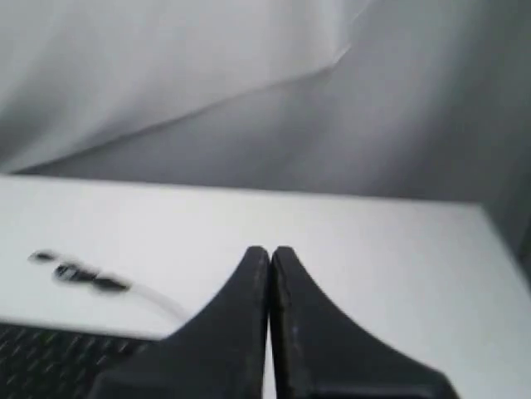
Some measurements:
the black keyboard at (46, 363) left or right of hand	Left.
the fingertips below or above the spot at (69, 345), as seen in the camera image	Above.
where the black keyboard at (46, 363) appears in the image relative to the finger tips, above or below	Below.
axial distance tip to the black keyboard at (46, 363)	24.9 centimeters.
